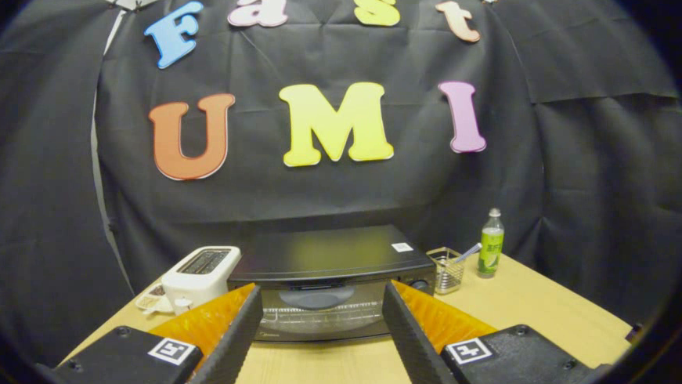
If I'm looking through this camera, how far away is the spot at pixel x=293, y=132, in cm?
77 cm
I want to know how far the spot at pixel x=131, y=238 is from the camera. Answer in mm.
698 mm
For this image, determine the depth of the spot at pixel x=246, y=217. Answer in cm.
74 cm
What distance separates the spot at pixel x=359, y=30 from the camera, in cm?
78 cm
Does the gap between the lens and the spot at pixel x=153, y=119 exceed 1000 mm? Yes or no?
no
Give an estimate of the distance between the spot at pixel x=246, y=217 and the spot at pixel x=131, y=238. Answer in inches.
19 in
